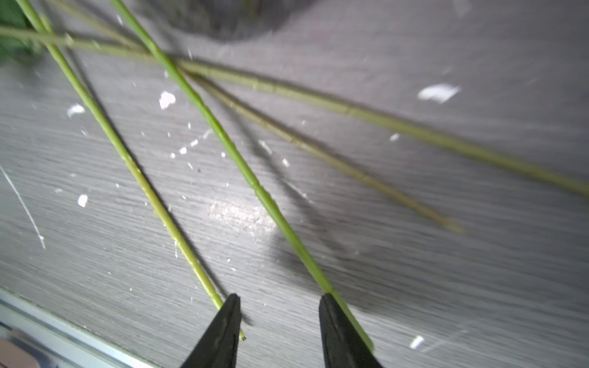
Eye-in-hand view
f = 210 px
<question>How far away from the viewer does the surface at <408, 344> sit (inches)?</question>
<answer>~4.3 in</answer>
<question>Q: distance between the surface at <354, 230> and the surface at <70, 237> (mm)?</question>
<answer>~218 mm</answer>
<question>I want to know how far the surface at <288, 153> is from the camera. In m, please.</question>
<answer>~0.107 m</answer>
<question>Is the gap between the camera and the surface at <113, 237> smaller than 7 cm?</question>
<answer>nope</answer>
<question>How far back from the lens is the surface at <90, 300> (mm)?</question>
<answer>~175 mm</answer>
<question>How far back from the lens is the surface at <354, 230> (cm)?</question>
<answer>~10.5 cm</answer>
